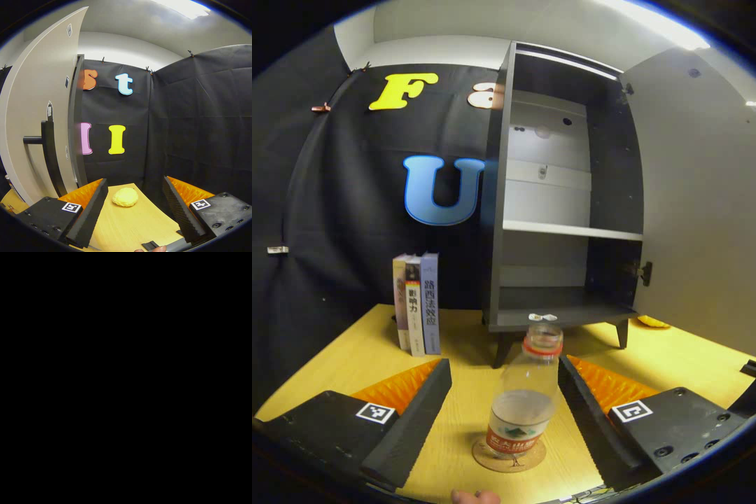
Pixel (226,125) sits 418 millimeters from the camera.
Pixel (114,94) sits 956 millimeters from the camera.
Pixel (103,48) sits 1040 millimeters from the camera.
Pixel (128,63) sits 1093 millimeters from the camera.
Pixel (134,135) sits 1021 millimeters from the camera.
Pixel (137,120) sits 1033 millimeters from the camera.
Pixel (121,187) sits 747 millimeters from the camera.
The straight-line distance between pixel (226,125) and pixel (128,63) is 1163 millimeters.
